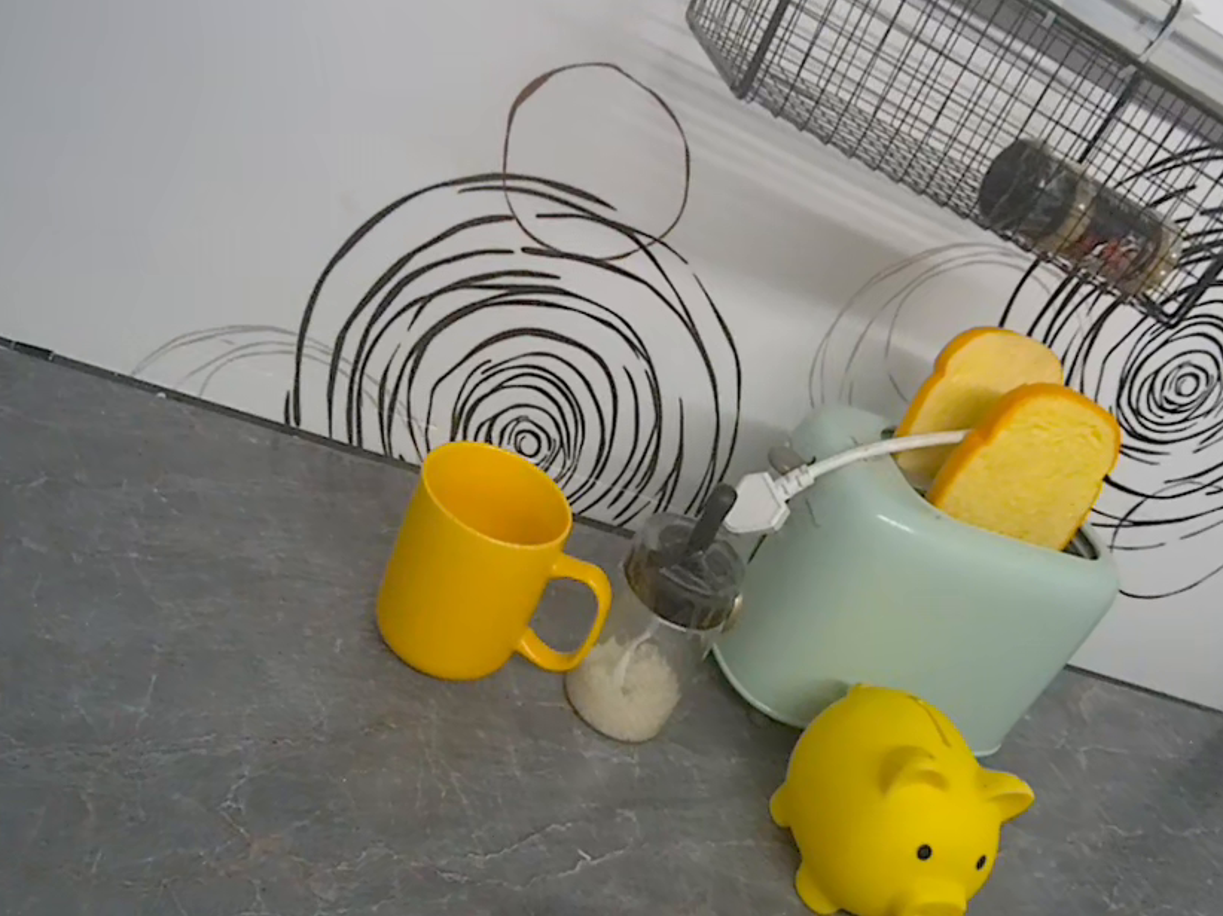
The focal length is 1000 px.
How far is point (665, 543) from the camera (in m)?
0.521
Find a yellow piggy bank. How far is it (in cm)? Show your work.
Pixel: (894, 809)
Endpoints: (834, 911), (946, 717)
Apparent size = √((946 - 834)² + (911 - 717)²) = 224 px
Actual size ≈ 10.9 cm
Depth = focal length × actual size / apparent size = 1000 × 10.9 / 224 = 48.7 cm
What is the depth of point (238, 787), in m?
0.440
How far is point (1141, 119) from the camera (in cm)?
63.7
